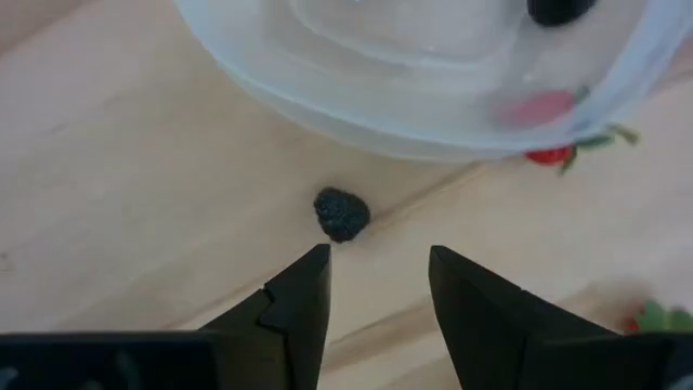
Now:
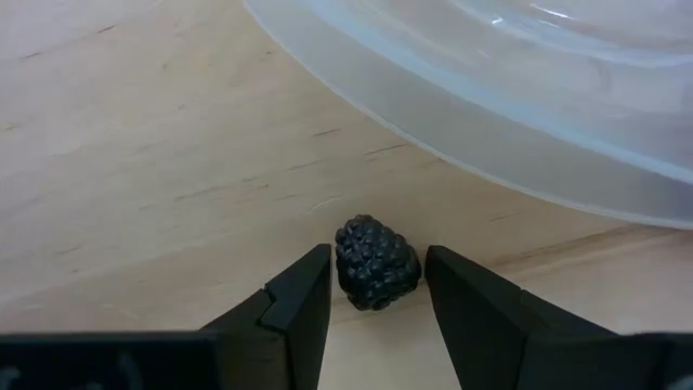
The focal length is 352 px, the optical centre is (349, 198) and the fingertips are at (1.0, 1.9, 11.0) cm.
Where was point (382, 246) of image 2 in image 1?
[345, 204]
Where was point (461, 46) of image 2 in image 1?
[363, 74]
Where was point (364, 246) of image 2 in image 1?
[334, 206]
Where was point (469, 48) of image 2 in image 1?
[365, 75]
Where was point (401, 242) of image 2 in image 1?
[354, 198]
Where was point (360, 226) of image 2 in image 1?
[328, 196]
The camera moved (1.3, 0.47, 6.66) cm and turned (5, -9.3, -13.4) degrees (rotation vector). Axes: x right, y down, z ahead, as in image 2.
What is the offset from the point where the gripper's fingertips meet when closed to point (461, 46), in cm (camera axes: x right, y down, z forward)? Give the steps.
Same point in image 1: (363, 74)
Lens distortion: small
Without the rotation = (363, 74) rotated by (-5, 9.3, 13.4) degrees = (445, 118)
Shift in y = 118 − 46 = 72 px
Pixels from centre = 118 − 198 = -80 px
Depth = (focal length × move down − pixels from centre × move ahead) ÷ shift = (352 × 0.47 − (-80) × 6.66) ÷ 72 = (165.44 − (-532.8)) ÷ 72 = 698.24 ÷ 72 = 9.7 cm
Right of the camera = (x − centre x) × depth ÷ focal length = (461 − 349) × 9.7 ÷ 352 = 3.1 cm
Down from the camera = (y − centre y) × depth ÷ focal length = (46 − 198) × 9.7 ÷ 352 = -4.2 cm
From the fingertips = (right, down, depth) − fingertips = (3.1, -4.2, 9.7) − (1.0, 1.9, 11.0) = (2.1, -6.1, -1.3) cm
Between the fingers? no
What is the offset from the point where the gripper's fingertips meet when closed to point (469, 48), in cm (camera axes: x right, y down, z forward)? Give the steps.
Same point in image 1: (365, 75)
Lens distortion: small
Without the rotation = (365, 75) rotated by (-5, 9.3, 13.4) degrees = (446, 119)
Shift in y = 119 − 48 = 71 px
Pixels from centre = 119 − 198 = -79 px
Depth = (focal length × move down − pixels from centre × move ahead) ÷ shift = (352 × 0.47 − (-79) × 6.66) ÷ 71 = (165.44 − (-526.14)) ÷ 71 = 691.58 ÷ 71 = 9.7 cm
Right of the camera = (x − centre x) × depth ÷ focal length = (469 − 349) × 9.7 ÷ 352 = 3.3 cm
Down from the camera = (y − centre y) × depth ÷ focal length = (48 − 198) × 9.7 ÷ 352 = -4.1 cm
From the fingertips = (right, down, depth) − fingertips = (3.3, -4.1, 9.7) − (1.0, 1.9, 11.0) = (2.3, -6.0, -1.3) cm
Between the fingers? no
